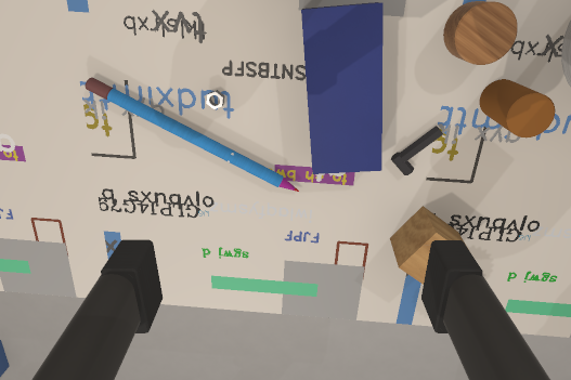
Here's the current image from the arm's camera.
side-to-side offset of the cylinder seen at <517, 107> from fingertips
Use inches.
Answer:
4.4 in right to line up with the cylinder seen at <517, 107>.
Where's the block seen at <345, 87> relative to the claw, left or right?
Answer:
Right, I think.
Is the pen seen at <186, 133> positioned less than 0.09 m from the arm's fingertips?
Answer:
no
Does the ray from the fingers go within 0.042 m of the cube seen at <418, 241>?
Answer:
no
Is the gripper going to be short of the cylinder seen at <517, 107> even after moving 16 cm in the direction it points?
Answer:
no
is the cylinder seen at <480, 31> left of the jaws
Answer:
no
